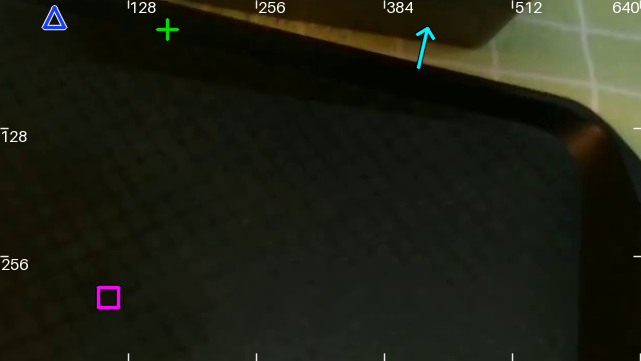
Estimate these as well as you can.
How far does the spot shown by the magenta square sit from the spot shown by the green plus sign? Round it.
About 0.14 m.

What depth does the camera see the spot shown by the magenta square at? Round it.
About 0.36 m.

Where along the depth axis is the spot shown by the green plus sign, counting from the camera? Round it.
About 0.44 m.

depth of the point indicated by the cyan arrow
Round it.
About 0.46 m.

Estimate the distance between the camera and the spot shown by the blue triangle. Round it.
About 0.44 m.

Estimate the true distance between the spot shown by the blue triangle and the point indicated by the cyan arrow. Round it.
About 0.18 m.

